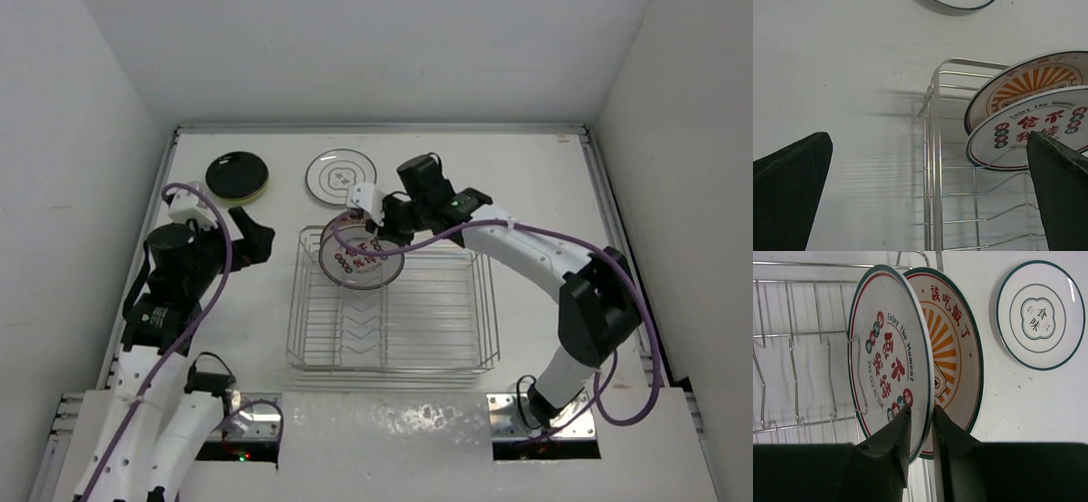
Input: Distance of the surface at [927, 244] relative to the surface at [885, 167], in millimetres? Just the number.
Output: 97
Input: Which has the lower depth value, the surface at [806, 172] or the surface at [1062, 166]?
Output: surface at [1062, 166]
Input: How much distance lies between the surface at [758, 54] and the surface at [1062, 166], point to point, in millimetres? Just the number.
Output: 344
Input: What's the camera depth reading for the surface at [758, 54], in millimetres? Just the number.
Output: 353
Input: Let me know the depth of the surface at [885, 167]. Report lengths in millimetres. Just the number.
Output: 372
Input: The surface at [927, 244] — depth, in millimetres? Just the number.
Output: 370
Input: Which object lies further away from the lens, the surface at [990, 12] or the surface at [824, 109]?
Output: surface at [990, 12]
